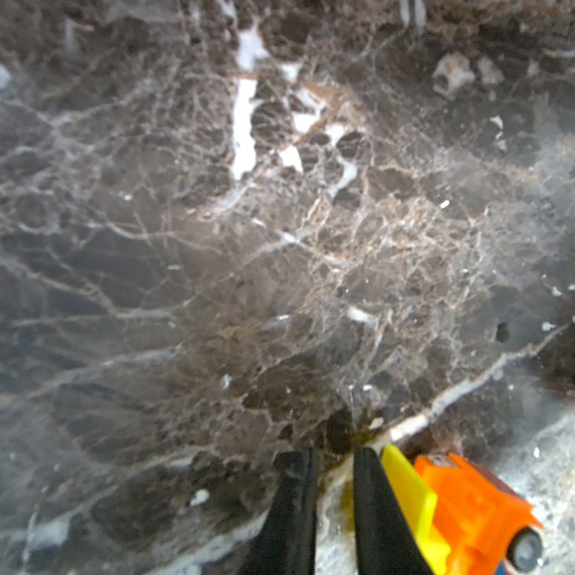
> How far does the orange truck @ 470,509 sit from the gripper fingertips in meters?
0.040 meters
